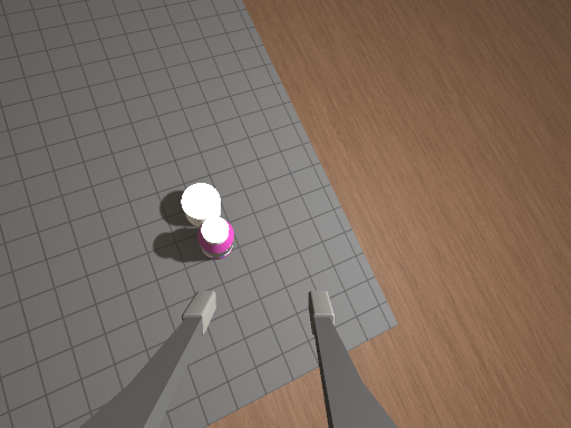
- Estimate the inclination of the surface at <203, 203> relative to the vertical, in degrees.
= 90
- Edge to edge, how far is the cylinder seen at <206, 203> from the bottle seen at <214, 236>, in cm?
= 0.6
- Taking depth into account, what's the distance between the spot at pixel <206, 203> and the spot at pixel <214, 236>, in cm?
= 6.9
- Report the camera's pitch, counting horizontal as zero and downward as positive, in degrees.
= 72
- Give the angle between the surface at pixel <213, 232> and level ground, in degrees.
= 0
